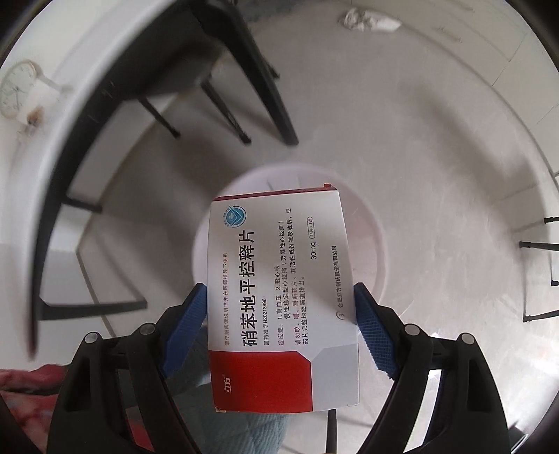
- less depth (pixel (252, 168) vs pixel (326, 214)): Pixel (326, 214).
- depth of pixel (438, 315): 640 mm.
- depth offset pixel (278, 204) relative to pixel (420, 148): -597 mm.
